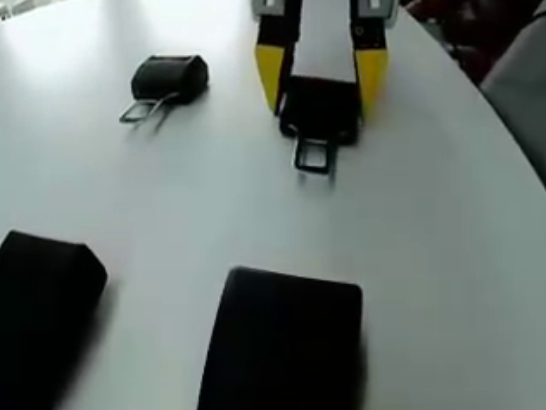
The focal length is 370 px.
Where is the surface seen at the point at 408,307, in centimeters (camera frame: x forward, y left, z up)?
(14.2, -5.7, -4.2)

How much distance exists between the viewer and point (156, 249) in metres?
0.160

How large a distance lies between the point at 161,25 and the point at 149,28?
0.015 m

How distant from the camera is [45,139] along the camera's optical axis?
227mm

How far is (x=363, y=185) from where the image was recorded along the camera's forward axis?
7.54 inches

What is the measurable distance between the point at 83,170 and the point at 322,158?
14.2 centimetres

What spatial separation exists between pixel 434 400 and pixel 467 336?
3.3 centimetres

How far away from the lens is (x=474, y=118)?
25.1cm

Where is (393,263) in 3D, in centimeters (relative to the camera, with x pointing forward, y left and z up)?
(15.7, -5.4, -2.6)

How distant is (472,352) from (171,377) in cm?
12.1

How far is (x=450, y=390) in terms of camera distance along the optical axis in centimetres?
11.7

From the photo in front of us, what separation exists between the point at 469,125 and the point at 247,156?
16.9 centimetres

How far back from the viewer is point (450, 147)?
0.725 feet

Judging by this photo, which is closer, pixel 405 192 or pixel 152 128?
pixel 405 192

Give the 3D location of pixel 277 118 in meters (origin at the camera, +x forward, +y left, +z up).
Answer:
(0.233, -0.003, 0.056)

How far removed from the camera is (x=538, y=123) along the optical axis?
24.2cm

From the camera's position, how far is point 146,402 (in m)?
0.113

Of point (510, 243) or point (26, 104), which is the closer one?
point (510, 243)

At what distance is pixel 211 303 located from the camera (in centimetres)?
14.2

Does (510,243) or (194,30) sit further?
(194,30)

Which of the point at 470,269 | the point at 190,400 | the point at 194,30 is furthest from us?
the point at 194,30

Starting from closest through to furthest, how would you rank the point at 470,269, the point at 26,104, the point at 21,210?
the point at 470,269 → the point at 21,210 → the point at 26,104

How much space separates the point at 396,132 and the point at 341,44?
0.507ft
